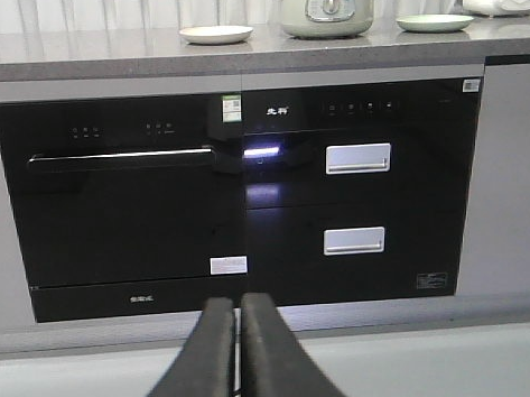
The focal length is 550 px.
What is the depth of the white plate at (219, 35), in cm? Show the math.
True size ≈ 17.4 cm
Edges: (180, 35), (249, 35)
Apparent size = 249 − 180 = 69 px
Distance from the camera = focal length × true size / apparent size = 550 × 17.4 / 69 = 138.7 cm
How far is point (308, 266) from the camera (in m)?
1.52
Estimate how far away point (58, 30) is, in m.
1.84
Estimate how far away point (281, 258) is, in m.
1.50
